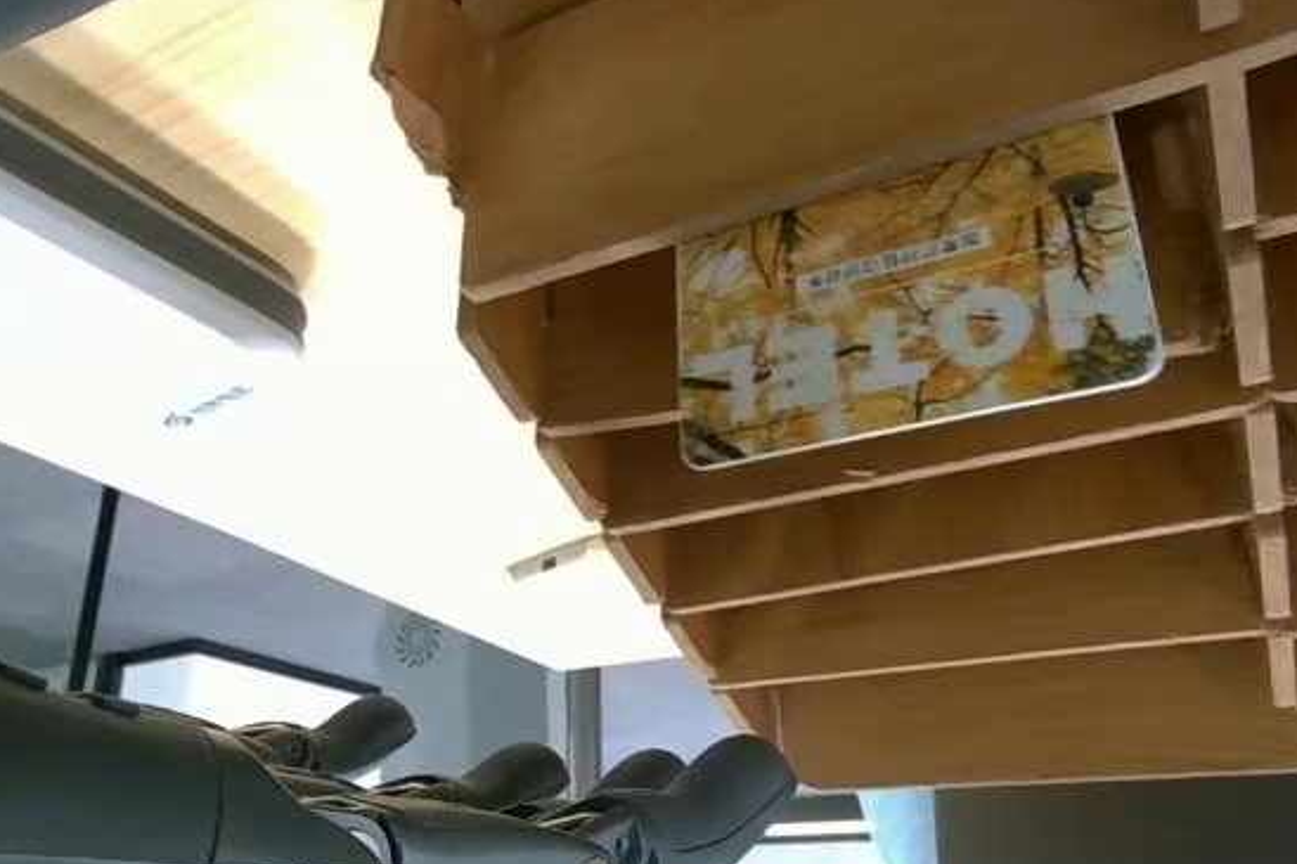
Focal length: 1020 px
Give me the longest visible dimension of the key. 2.1 inches
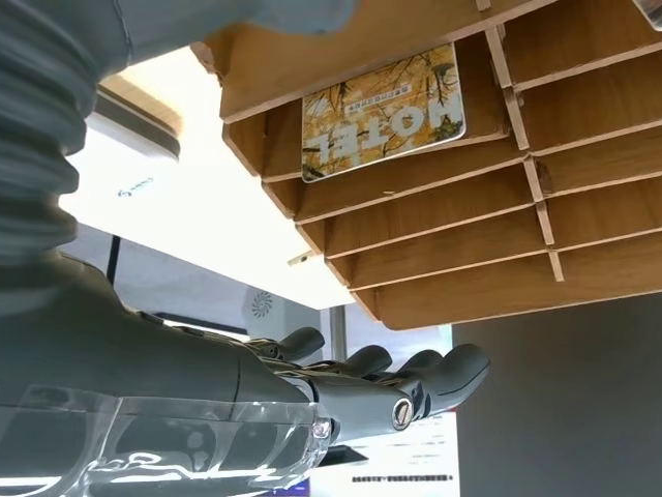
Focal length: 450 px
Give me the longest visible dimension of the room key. 2.1 inches
